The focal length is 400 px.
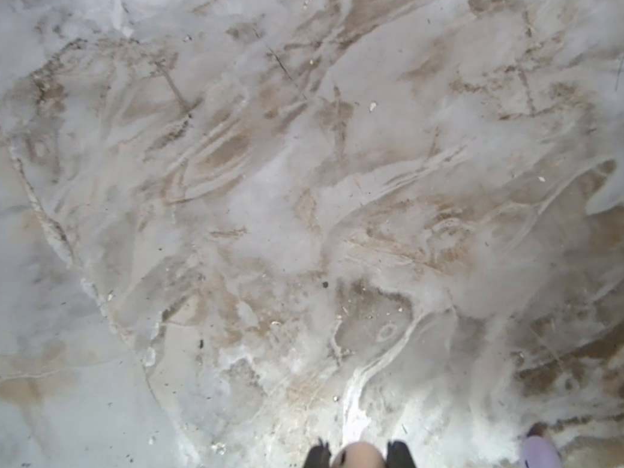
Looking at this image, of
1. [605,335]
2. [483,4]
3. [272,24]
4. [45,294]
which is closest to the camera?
[605,335]

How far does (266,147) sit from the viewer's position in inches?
7.58

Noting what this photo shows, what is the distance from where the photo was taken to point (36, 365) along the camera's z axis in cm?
22.5

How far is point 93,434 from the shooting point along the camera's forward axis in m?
0.210

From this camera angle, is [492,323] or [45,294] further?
[45,294]

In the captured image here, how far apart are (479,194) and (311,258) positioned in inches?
2.99

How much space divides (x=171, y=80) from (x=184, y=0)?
3.9 cm

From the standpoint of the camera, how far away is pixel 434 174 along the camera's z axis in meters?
0.165

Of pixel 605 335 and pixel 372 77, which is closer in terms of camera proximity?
pixel 605 335

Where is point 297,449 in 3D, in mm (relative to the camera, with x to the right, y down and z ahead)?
(-5, 87, 175)

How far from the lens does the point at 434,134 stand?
167 mm

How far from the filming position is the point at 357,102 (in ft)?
0.589

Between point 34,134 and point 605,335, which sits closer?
point 605,335

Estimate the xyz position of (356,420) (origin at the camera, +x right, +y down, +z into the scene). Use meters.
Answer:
(0.020, 0.073, 0.168)

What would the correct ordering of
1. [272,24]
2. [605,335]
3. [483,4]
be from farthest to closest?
[272,24] → [483,4] → [605,335]

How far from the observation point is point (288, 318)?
0.595 ft

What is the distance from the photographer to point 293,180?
186 mm

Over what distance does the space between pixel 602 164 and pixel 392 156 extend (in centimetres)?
8.2

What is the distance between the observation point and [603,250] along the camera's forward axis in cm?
14.1

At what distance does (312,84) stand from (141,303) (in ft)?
0.420

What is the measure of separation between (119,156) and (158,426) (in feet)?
0.414

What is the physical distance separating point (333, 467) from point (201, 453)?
0.121m

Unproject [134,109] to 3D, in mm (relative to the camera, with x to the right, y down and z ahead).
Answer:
(-89, -60, 219)
